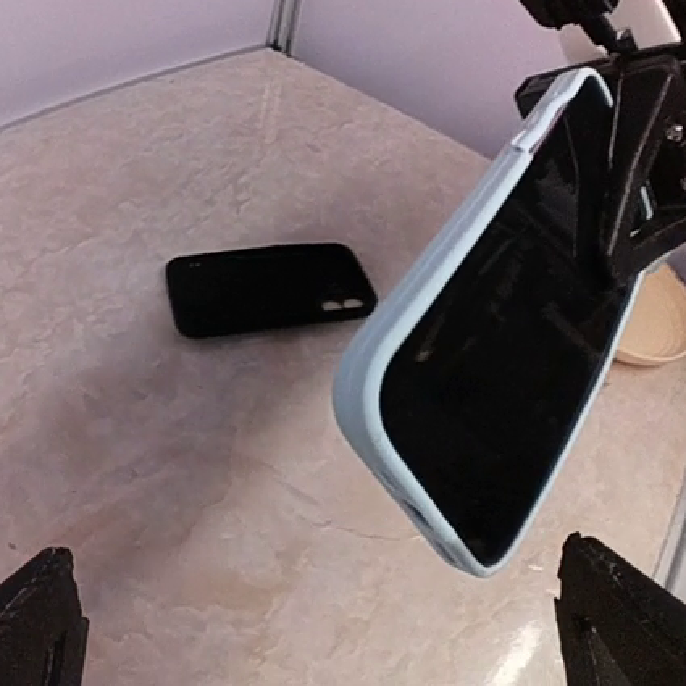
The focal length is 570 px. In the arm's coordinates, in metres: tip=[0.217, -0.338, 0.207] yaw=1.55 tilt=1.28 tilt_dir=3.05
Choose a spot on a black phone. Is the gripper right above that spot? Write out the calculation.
Black phone: at (270, 286)
Going straight down, the gripper lands: below the picture
Error right in the picture ≈ 0.007 m
Error up in the picture ≈ 0.283 m
Picture right, in the arm's axes = (cos(yaw), sin(yaw)) = (cos(1.55), sin(1.55)) = (0.021, 1.000)
Picture up, in the arm's axes = (-sin(yaw), cos(yaw)) = (-1.000, 0.021)
Move = error right * picture right + error up * picture up = 0.007 * (0.021, 1.000) + 0.283 * (-1.000, 0.021) = (-0.283, 0.013) m
New position = tip + move = (0.217, -0.338) + (-0.283, 0.013) = (-0.066, -0.325) m
Distance to move = sqrt((-0.283)^2 + 0.013^2) = 0.283 m
Lined up (within 0.02 m)? 0.283 >= 0.02, so no
